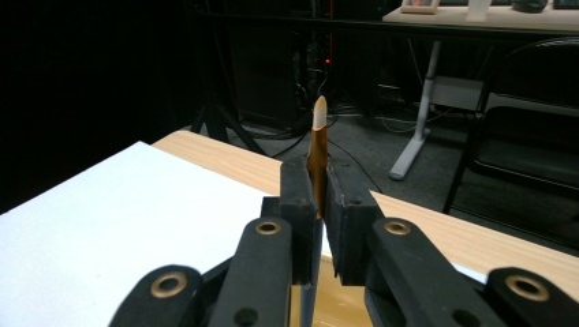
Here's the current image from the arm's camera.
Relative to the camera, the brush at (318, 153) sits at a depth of 101 mm.
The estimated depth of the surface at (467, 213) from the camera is 1237 mm.
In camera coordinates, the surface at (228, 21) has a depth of 1247 mm.
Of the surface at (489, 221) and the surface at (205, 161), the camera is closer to the surface at (205, 161).
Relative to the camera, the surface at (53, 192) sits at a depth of 510 mm.
